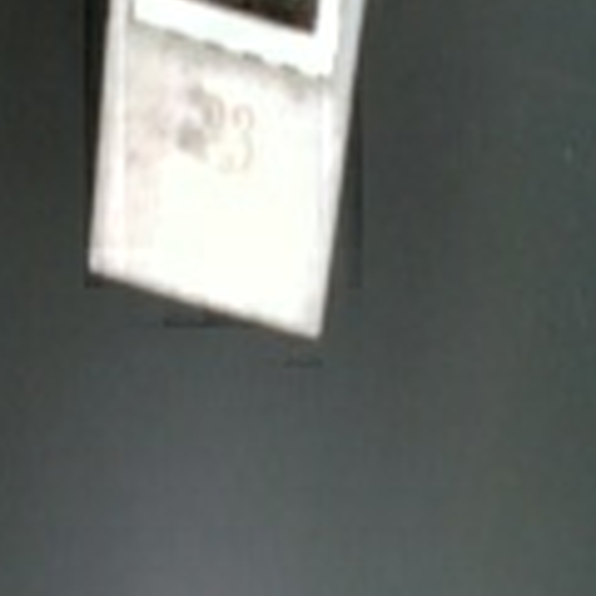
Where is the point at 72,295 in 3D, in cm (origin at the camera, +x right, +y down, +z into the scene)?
(-3.8, 0.0, 12.8)

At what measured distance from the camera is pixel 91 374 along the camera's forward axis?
0.13m

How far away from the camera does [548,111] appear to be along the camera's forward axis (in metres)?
0.13

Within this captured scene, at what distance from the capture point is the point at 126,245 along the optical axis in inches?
3.76

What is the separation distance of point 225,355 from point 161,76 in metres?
0.05

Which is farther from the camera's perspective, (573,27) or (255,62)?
(573,27)

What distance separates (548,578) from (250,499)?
0.06 metres

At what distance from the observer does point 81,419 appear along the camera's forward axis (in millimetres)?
132

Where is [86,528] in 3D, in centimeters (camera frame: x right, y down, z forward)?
(-3.7, 2.3, 13.6)

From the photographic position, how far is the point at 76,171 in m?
0.12

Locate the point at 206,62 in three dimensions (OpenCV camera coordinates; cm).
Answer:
(-1.1, -1.6, 9.2)

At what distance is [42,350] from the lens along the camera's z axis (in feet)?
0.42

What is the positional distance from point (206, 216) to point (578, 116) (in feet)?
0.23

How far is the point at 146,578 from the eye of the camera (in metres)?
0.14

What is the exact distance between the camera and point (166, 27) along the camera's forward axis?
0.09 metres

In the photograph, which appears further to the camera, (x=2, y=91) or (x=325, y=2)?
(x=2, y=91)

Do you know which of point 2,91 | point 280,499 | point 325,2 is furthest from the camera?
point 280,499

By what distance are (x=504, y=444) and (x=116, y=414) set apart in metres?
0.07

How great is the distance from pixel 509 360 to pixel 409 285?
0.064 ft

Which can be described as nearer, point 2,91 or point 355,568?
point 2,91

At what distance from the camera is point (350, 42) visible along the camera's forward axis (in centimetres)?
9.4

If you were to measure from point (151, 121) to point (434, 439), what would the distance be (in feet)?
0.23

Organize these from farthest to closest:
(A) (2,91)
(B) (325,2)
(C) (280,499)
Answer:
(C) (280,499) → (A) (2,91) → (B) (325,2)
